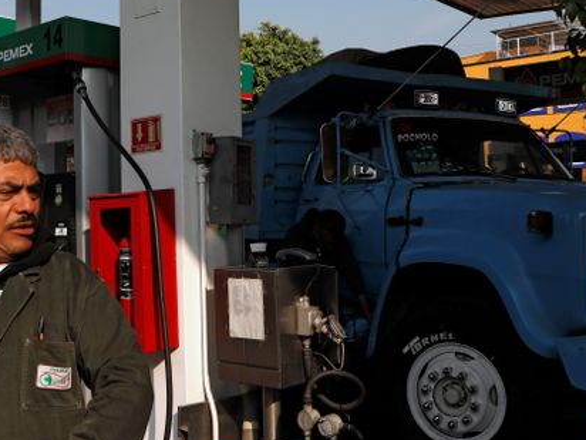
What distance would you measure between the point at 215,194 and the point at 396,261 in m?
1.23

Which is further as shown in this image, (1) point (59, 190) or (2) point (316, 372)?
(1) point (59, 190)

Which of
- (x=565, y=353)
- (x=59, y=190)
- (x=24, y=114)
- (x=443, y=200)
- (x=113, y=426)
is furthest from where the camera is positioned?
(x=24, y=114)

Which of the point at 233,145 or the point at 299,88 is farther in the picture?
the point at 299,88

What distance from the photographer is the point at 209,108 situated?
210 inches

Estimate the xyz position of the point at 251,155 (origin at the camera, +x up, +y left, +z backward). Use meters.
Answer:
(0.40, 0.27, -5.28)

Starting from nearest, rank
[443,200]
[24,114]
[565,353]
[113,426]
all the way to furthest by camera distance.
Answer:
[113,426], [565,353], [443,200], [24,114]

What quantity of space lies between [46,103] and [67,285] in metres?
5.53

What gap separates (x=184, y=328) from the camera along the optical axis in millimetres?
5224

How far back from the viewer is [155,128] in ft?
17.4

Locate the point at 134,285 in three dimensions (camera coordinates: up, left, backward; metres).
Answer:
(-0.40, 0.98, -5.21)

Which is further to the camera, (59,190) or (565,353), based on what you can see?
(59,190)

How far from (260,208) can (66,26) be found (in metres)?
2.00

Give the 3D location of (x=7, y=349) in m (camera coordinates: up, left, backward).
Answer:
(-0.33, 0.73, -2.13)

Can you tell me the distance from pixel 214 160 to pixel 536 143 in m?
2.81

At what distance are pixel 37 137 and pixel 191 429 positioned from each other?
3598 mm

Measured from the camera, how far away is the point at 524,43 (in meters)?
53.0

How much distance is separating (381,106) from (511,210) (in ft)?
5.06

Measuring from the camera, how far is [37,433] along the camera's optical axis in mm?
2150

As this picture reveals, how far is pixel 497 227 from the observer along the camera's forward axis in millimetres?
4947

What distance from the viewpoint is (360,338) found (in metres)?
5.79

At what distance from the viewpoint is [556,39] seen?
47.8m

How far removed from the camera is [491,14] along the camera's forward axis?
46.1ft
